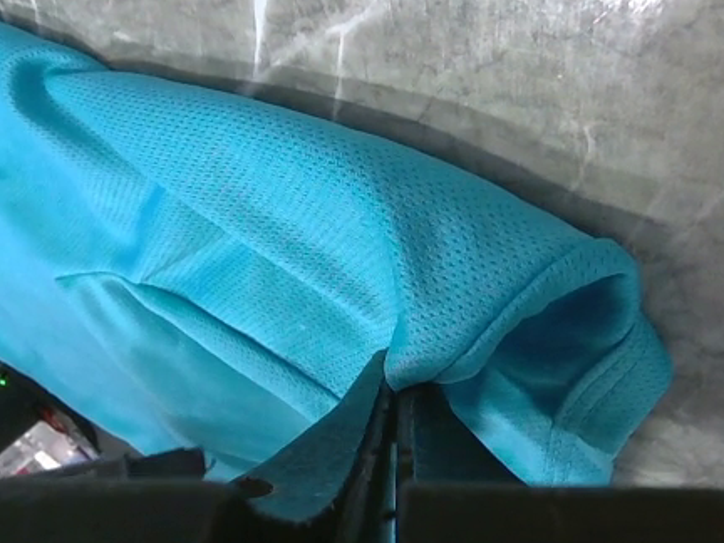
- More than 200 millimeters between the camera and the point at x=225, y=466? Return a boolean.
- True
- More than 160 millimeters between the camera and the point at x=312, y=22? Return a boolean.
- False
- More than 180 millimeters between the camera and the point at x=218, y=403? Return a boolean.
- True
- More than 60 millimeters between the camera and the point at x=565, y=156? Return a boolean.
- True
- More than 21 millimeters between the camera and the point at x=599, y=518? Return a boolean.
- True
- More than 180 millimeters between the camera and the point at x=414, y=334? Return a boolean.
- False
